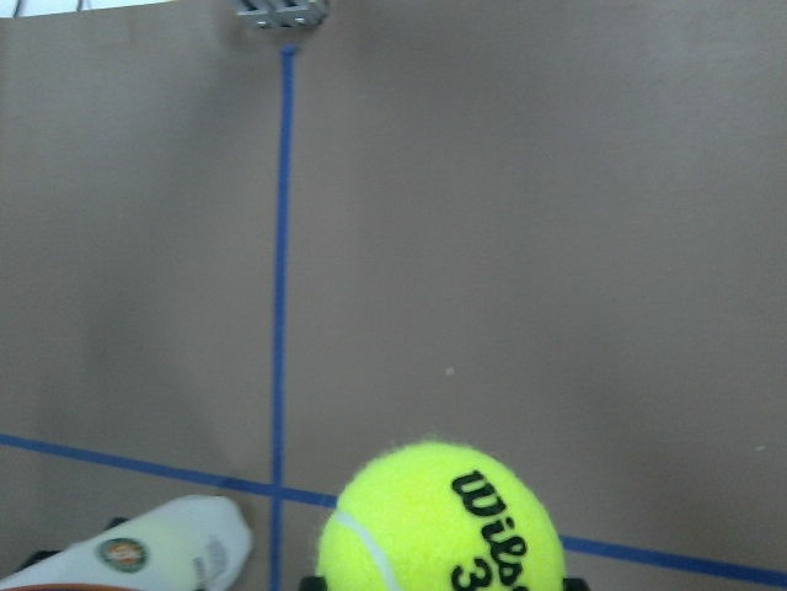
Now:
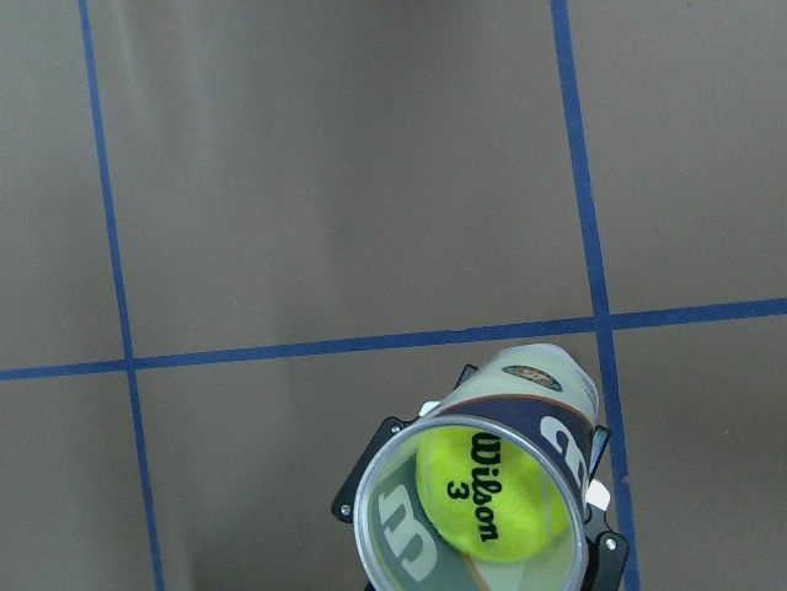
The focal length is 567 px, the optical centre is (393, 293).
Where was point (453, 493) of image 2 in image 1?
out of view
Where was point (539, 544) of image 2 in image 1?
out of view
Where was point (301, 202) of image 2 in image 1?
[102, 325]
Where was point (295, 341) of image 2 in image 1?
[77, 440]
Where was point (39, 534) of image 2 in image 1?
out of view
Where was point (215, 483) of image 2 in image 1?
out of view
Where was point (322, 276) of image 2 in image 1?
[107, 391]
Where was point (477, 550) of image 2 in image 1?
out of view
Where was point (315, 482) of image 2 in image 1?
hidden
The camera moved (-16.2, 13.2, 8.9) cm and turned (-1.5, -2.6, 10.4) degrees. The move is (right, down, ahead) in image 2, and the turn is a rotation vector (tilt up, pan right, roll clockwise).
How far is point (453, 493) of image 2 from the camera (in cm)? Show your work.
Same point in image 1: out of view, so can't triangulate
Depth by eye ≈ 20.7 cm
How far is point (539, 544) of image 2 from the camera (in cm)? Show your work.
Same point in image 1: out of view, so can't triangulate
Depth by eye ≈ 20.2 cm
